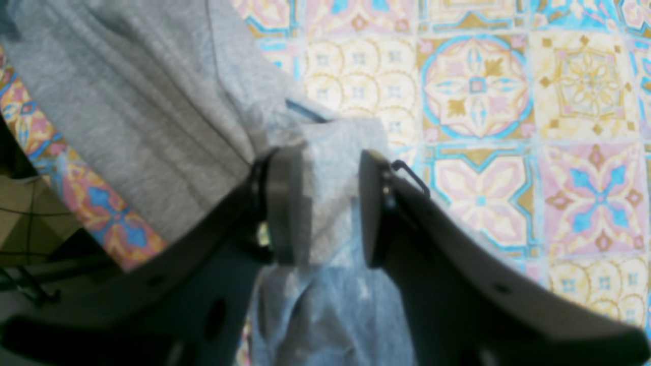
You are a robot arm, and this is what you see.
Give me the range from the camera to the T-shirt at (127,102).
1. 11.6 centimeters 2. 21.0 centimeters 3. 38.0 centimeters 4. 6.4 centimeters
2
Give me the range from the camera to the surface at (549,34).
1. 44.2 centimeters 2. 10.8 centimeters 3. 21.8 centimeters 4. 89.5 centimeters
3
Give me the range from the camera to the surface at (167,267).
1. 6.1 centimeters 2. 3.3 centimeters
1
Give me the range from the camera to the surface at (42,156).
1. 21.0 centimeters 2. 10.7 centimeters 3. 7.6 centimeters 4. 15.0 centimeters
1
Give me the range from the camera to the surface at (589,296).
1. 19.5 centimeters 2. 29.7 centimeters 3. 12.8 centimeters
1
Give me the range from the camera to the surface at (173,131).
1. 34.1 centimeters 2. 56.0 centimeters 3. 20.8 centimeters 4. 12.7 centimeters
3
